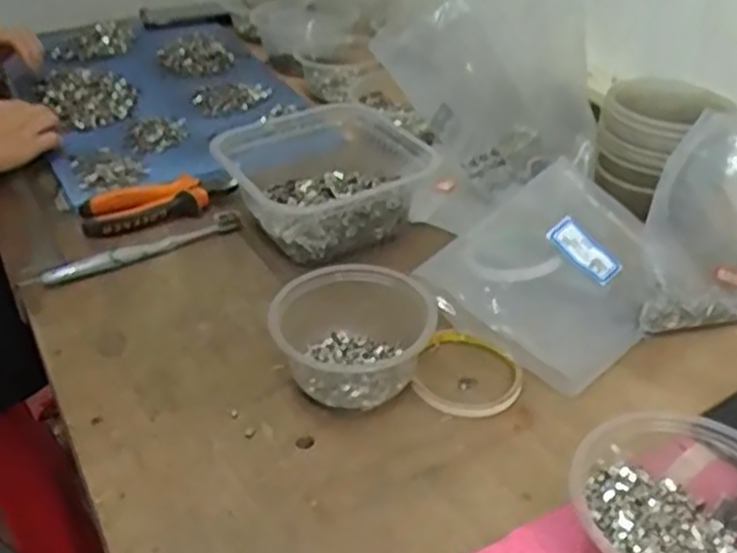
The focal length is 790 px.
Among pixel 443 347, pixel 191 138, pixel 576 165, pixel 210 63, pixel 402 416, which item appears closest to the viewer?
pixel 402 416

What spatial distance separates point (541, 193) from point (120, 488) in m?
0.427

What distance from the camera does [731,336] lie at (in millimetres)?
613

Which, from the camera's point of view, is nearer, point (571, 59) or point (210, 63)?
point (571, 59)

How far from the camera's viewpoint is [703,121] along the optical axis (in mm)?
560

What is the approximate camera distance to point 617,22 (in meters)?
0.899

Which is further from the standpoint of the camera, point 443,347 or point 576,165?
point 576,165

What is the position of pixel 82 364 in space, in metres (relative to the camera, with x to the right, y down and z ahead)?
(-0.214, 0.066, 0.588)

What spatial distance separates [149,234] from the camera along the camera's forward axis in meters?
0.717

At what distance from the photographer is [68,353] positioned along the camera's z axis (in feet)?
1.967

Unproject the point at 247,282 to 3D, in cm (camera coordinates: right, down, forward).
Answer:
(-10.4, 0.5, 67.8)

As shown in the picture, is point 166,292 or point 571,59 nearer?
point 166,292

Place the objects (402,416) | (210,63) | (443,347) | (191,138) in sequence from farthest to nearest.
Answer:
(210,63) > (191,138) > (443,347) > (402,416)

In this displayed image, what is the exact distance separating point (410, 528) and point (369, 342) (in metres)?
0.159

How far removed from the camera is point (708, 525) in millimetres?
433

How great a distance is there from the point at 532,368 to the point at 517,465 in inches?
3.32

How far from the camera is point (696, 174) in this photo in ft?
1.925

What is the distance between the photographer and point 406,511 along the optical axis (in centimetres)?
48.6

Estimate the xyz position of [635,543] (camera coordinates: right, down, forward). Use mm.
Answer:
(136, 136, 402)

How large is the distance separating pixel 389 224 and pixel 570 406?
0.788 feet

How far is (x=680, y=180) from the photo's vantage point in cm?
58.9

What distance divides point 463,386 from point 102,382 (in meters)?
0.262

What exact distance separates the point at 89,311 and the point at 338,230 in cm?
21.5
